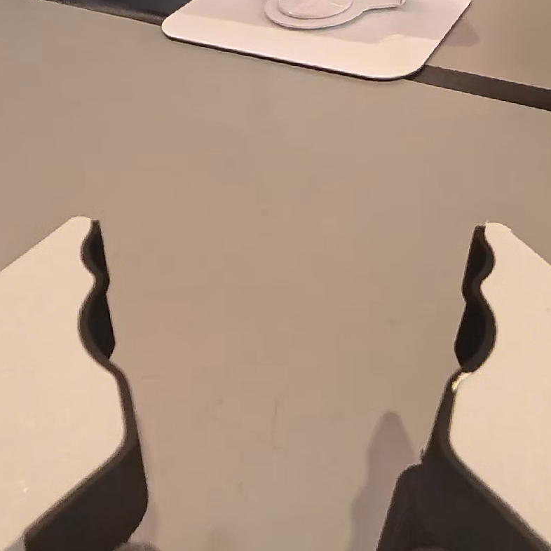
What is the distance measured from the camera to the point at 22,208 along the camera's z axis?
0.332 m

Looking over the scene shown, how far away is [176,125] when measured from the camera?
376 mm

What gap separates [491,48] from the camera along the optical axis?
403 mm

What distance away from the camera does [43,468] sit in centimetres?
7.0
